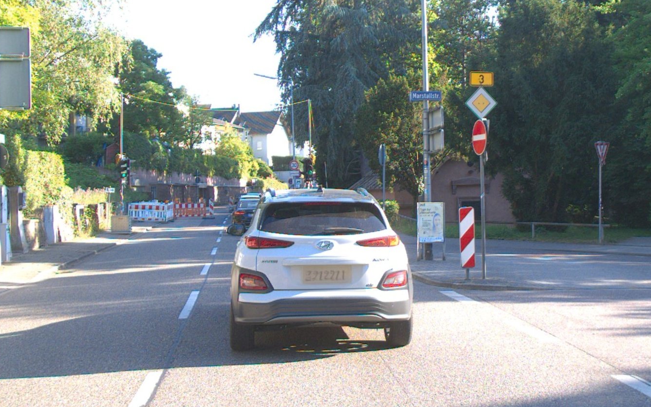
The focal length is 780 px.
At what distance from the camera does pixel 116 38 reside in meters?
25.4

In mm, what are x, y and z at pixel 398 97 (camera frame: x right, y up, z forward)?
(3285, 4529, 34916)

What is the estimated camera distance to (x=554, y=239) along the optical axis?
26.4m

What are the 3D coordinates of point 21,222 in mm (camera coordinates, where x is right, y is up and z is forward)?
(-8777, -533, 23240)

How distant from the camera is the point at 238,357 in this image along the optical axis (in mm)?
7303

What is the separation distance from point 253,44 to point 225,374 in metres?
54.1

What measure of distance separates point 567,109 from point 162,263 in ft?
46.8

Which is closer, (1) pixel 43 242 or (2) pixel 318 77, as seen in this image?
(1) pixel 43 242

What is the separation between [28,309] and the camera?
1198 cm

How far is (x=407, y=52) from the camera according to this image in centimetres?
5626

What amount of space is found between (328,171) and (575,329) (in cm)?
4657

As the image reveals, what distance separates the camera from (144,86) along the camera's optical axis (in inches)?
2717

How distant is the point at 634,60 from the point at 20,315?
24.0 meters

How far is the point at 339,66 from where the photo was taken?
53.5 m

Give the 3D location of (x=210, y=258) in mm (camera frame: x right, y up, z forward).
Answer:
(-2974, -1359, 20623)

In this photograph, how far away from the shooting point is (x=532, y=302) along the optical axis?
11.1m

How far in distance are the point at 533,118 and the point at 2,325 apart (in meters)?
20.9

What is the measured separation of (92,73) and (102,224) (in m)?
13.2

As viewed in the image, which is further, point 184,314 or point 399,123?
point 399,123

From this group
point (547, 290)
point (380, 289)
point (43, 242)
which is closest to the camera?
point (380, 289)

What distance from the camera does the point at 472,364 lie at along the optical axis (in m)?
7.07

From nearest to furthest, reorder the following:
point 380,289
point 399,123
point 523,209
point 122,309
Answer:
1. point 380,289
2. point 122,309
3. point 523,209
4. point 399,123

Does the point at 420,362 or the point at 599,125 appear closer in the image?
the point at 420,362
